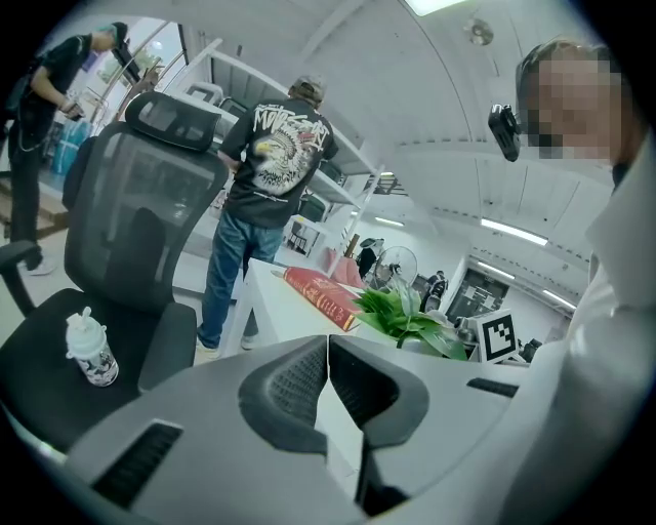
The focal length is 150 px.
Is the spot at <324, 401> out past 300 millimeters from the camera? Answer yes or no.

no

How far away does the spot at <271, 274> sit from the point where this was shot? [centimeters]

49.0 centimeters

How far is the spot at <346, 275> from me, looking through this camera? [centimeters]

237.0 centimeters

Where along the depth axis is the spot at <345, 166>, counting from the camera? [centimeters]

173.3 centimeters

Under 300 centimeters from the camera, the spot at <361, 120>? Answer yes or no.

yes

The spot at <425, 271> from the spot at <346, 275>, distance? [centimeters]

318.3 centimeters

